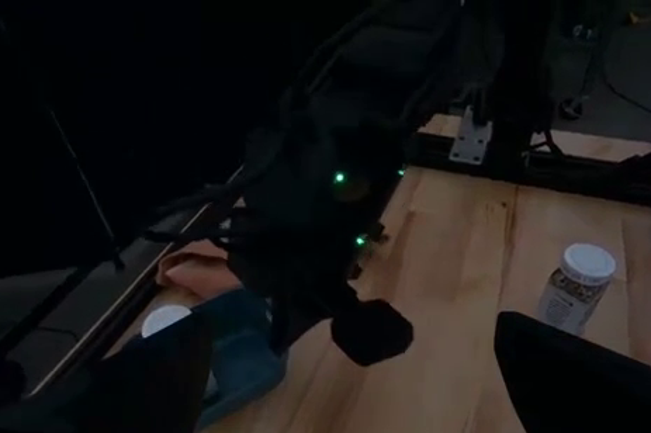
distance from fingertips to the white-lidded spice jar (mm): 384
